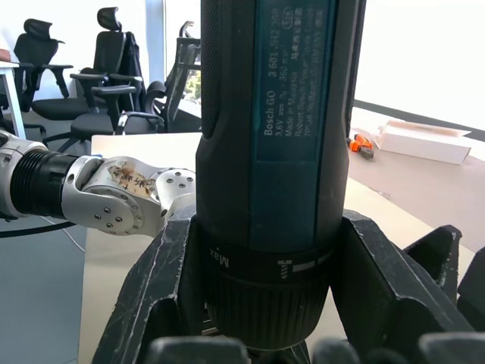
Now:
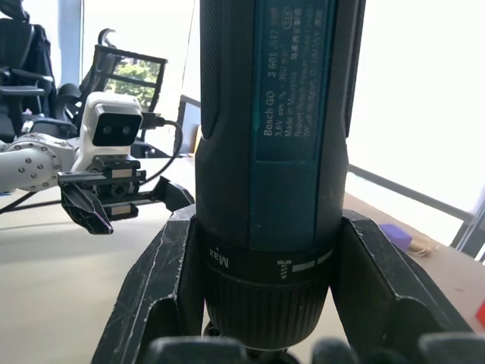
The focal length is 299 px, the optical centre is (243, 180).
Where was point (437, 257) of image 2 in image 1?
out of view
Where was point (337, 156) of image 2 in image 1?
on the gripper
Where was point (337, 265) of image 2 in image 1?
on the gripper
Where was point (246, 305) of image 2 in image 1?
on the gripper
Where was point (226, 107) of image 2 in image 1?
on the gripper
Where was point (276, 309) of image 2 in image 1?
on the gripper
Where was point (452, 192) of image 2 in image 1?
out of view
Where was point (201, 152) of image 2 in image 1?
on the gripper
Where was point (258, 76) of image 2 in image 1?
on the gripper
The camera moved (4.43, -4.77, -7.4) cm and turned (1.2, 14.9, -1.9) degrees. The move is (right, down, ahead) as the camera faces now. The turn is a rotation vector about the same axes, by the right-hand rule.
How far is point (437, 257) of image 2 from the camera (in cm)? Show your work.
Match in image 1: out of view, so can't triangulate
Depth by eye ≈ 63.2 cm
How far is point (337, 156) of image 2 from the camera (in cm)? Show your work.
Match in image 1: it moves with the camera, so can't triangulate
Depth by eye ≈ 6.8 cm
